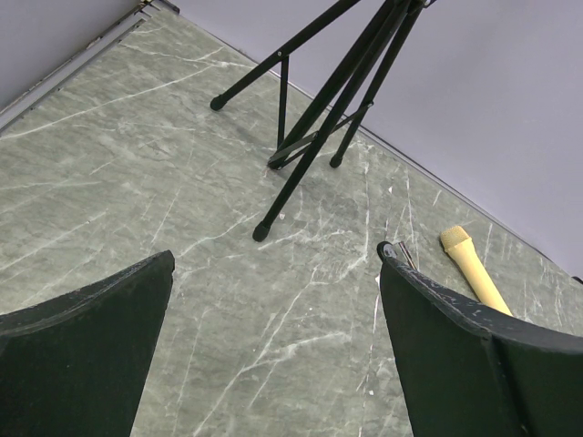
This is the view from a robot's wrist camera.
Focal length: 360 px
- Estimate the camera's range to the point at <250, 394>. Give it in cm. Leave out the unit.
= 37.6
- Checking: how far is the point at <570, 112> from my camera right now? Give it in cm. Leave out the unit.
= 59.5
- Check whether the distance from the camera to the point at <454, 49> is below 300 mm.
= No
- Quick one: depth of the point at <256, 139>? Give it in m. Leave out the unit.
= 0.557
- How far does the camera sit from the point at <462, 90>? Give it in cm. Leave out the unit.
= 62.0
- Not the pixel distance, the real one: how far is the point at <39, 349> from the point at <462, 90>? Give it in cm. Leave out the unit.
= 70.0
